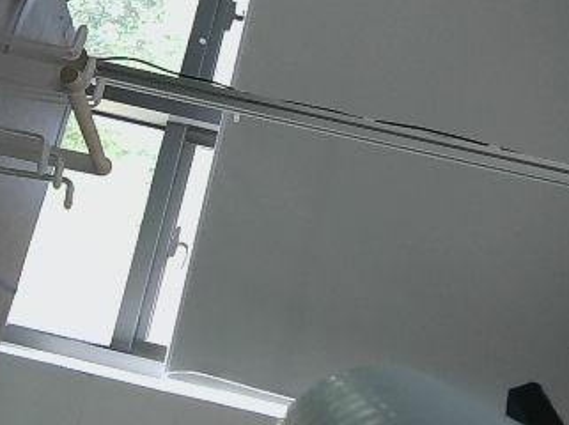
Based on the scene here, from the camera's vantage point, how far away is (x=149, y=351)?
264.8 centimetres

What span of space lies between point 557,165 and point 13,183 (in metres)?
0.866

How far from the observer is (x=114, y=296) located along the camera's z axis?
8.752 ft

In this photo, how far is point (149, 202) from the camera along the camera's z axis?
8.872 ft

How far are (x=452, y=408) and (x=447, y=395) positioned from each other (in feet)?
0.036

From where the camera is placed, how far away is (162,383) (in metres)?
2.422

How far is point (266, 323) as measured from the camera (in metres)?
2.558

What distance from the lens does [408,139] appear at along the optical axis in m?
1.372

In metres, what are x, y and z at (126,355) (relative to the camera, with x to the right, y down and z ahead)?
(-0.493, 0.446, 2.575)

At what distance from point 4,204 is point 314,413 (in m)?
0.908

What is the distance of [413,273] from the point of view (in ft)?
8.609

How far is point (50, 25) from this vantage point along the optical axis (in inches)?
42.84

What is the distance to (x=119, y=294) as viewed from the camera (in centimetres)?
267.0

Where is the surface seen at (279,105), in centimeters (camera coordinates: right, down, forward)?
(-0.9, -17.7, 135.6)

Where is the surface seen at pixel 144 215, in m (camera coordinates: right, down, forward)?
(-0.461, 0.009, 2.696)
